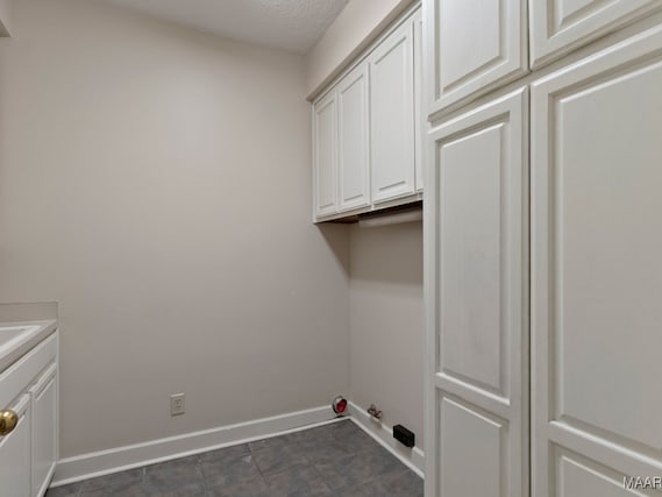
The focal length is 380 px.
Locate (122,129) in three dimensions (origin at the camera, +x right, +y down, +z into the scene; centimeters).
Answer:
(-120, -68, 214)

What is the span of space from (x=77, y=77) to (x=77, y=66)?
0.06m

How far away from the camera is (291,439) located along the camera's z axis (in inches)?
95.1

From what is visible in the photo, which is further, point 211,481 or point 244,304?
point 244,304

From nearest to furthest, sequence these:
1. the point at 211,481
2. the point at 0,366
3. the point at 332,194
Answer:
the point at 0,366
the point at 211,481
the point at 332,194

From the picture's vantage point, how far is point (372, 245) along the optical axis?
8.27 ft

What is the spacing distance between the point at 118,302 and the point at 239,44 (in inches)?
70.2

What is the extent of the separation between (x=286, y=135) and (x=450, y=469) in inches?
85.4

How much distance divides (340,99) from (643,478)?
2169 mm

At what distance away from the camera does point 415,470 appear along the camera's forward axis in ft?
6.72

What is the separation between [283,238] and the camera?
2597 millimetres

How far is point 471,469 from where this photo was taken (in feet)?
3.72

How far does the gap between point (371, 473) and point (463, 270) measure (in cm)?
146

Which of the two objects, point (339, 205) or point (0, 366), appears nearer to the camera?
point (0, 366)

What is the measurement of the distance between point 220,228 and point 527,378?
1.93 m

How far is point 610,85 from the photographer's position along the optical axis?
2.64 ft

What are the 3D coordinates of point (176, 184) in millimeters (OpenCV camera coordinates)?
(-941, -389, 2270)

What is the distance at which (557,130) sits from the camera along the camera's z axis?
909mm

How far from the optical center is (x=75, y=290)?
6.69 ft

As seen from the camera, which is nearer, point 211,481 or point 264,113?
point 211,481

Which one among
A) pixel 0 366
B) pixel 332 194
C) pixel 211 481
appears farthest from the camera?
pixel 332 194

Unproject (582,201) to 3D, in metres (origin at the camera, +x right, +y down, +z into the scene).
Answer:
(0.57, -0.11, 0.86)

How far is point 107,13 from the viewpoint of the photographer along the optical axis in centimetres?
210
